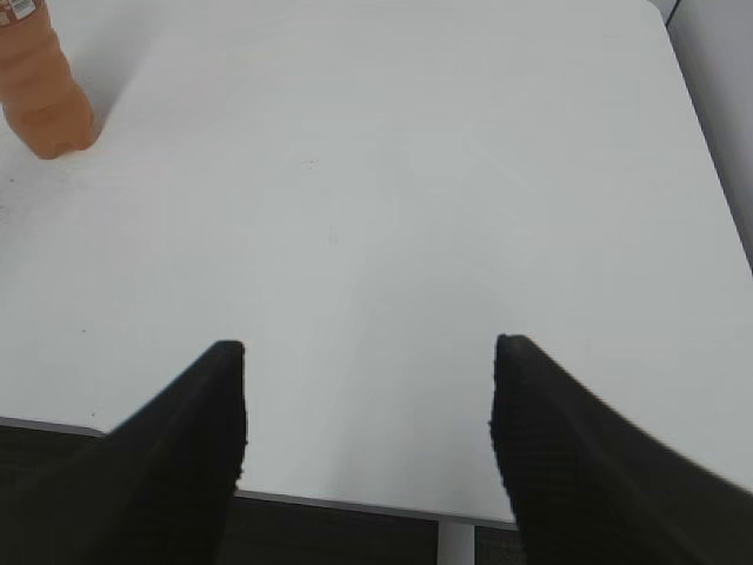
- Should a stitched panorama frame go on the right or left edge to reveal more space on the side of the gripper opposite the bottle at x=45, y=106?
- Right
- Suppose a hand presses on the camera-view left side of the bottle at x=45, y=106 and shoves it sideways; will the bottle at x=45, y=106 go away from the gripper or toward the gripper?
- Toward the gripper
